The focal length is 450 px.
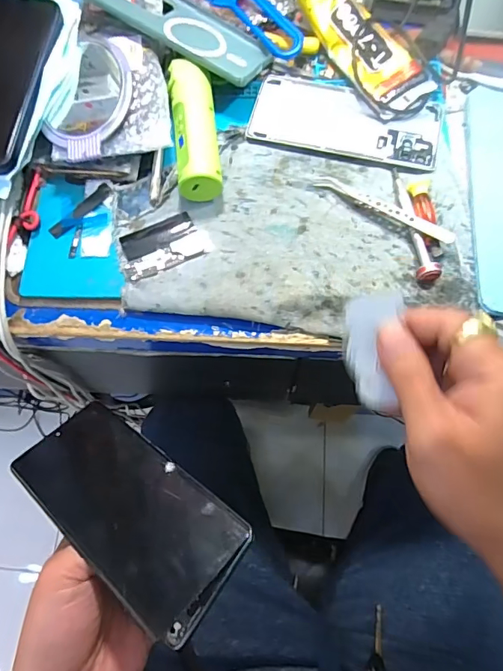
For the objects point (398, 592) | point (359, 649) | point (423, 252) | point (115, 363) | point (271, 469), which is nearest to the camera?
point (423, 252)

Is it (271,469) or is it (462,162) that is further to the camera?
(271,469)

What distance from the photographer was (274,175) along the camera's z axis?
0.379m

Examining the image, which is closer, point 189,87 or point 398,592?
point 189,87

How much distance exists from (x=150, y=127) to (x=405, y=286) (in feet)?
0.778

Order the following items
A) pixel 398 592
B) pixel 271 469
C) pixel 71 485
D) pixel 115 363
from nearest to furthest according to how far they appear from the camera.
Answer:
pixel 71 485 → pixel 398 592 → pixel 115 363 → pixel 271 469

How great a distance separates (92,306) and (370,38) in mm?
326

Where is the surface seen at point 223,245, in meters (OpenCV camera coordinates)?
(-0.022, -0.072, 0.356)

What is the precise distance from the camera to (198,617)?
9.61 inches

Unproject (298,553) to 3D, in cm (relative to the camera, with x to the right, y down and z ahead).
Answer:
(6.1, 28.5, 58.6)

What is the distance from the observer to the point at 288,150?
386mm

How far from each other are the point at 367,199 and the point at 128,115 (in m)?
0.202

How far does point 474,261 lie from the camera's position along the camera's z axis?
0.342m

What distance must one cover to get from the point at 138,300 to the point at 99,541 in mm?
167

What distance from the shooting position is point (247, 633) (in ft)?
1.404

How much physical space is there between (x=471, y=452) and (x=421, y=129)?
29.3cm

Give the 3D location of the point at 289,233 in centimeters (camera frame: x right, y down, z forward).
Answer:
(3.0, -8.2, 36.0)

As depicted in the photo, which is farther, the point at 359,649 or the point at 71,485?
the point at 359,649

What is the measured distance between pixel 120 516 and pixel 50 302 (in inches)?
7.06

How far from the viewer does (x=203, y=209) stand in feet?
1.211

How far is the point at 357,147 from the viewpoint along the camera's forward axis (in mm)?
379

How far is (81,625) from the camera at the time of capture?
0.806 ft

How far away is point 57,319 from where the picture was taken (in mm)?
351
